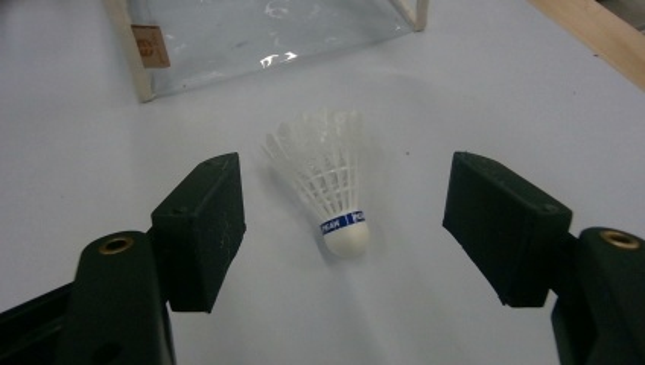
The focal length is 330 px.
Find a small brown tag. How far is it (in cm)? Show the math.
Location: (148, 37)
Edge pixels: (145, 25), (158, 67)
Span in pixels = √((158 - 145)² + (67 - 25)²) = 44 px
Physical span ≈ 2.9 cm
Distance from the camera = focal length × physical span / span in pixels = 330 × 2.9 / 44 = 21.8 cm
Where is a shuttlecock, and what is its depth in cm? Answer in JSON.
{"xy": [312, 148], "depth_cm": 18.9}
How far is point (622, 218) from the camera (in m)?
0.211
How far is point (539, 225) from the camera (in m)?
0.072
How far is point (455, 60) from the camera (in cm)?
28.0
